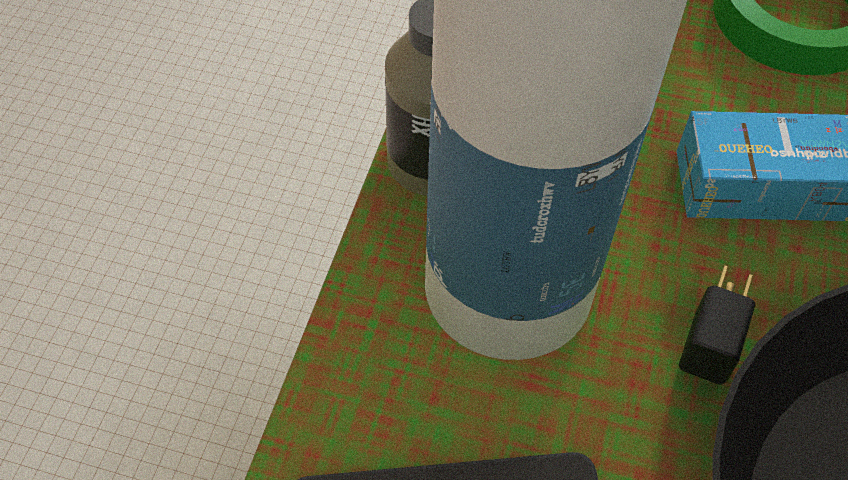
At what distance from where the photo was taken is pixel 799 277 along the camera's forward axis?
522 mm

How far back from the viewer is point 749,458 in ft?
1.485

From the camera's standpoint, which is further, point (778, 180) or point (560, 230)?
point (778, 180)

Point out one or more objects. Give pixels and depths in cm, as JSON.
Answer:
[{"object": "charger", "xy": [718, 332], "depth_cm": 46.7}]

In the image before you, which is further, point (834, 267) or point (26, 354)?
point (26, 354)

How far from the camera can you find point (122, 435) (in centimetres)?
138.3

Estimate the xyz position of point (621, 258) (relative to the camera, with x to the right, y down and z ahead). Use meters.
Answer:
(0.106, 0.010, 0.527)

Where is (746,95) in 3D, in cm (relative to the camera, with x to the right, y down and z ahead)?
(19.4, -8.7, 59.3)

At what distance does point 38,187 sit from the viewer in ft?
5.313

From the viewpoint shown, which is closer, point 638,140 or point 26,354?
point 638,140

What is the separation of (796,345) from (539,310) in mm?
124

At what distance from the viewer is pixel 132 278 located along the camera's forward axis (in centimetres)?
152.5

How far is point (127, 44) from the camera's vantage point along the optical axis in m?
1.802

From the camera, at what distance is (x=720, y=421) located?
42.7 cm

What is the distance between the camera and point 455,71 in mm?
348

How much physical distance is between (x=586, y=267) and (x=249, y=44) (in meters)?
1.473

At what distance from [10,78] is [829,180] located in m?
1.579

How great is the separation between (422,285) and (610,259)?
0.102 metres
